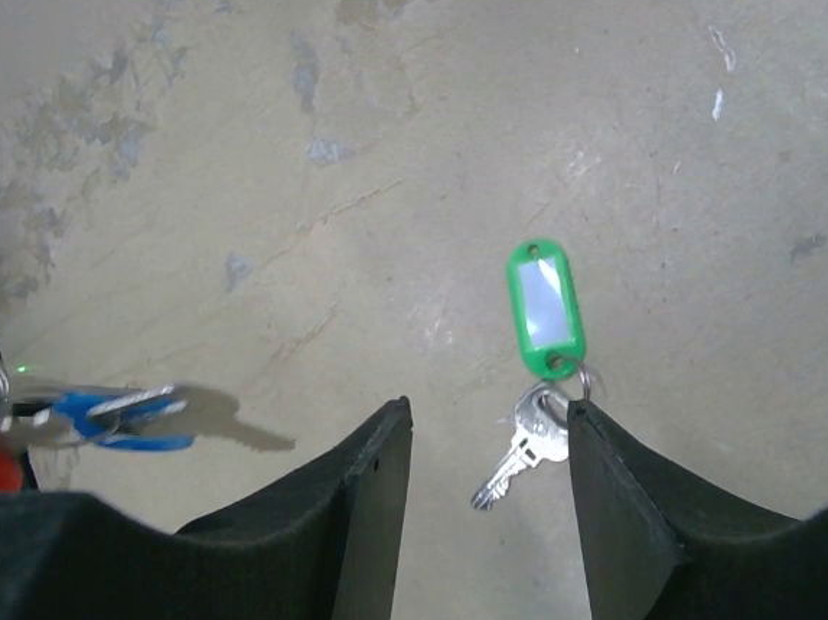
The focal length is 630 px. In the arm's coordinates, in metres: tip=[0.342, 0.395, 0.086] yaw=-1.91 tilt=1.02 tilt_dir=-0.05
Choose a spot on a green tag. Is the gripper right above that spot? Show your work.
Green tag: pixel (543, 304)
Going straight down, the gripper lands at: (578, 393)
Error right in the image ≈ -0.010 m
Error up in the image ≈ 0.029 m
Image right, in the arm's axes = (cos(yaw), sin(yaw)) = (cos(-1.91), sin(-1.91)) = (-0.333, -0.943)
Image up, in the arm's axes = (-sin(yaw), cos(yaw)) = (0.943, -0.333)
Move = error right * image right + error up * image up = -0.010 * (-0.333, -0.943) + 0.029 * (0.943, -0.333) = (0.031, 0.000) m
New position = tip + move = (0.342, 0.395) + (0.031, 0.000) = (0.373, 0.395) m
Distance to move = sqrt(0.031^2 + 0.000^2) = 0.031 m
Lined up (within 0.02 m)? 0.031 >= 0.02, so no
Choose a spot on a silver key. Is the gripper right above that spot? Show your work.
Silver key: pixel (538, 441)
Going straight down, the gripper lands at: (578, 393)
Error right in the image ≈ -0.014 m
Error up in the image ≈ -0.017 m
Image right, in the arm's axes = (cos(yaw), sin(yaw)) = (cos(-1.91), sin(-1.91)) = (-0.333, -0.943)
Image up, in the arm's axes = (-sin(yaw), cos(yaw)) = (0.943, -0.333)
Move = error right * image right + error up * image up = -0.014 * (-0.333, -0.943) + (-0.017) * (0.943, -0.333) = (-0.011, 0.019) m
New position = tip + move = (0.342, 0.395) + (-0.011, 0.019) = (0.331, 0.414) m
Distance to move = sqrt((-0.011)^2 + 0.019^2) = 0.022 m
Lined up (within 0.02 m)? 0.022 >= 0.02, so no
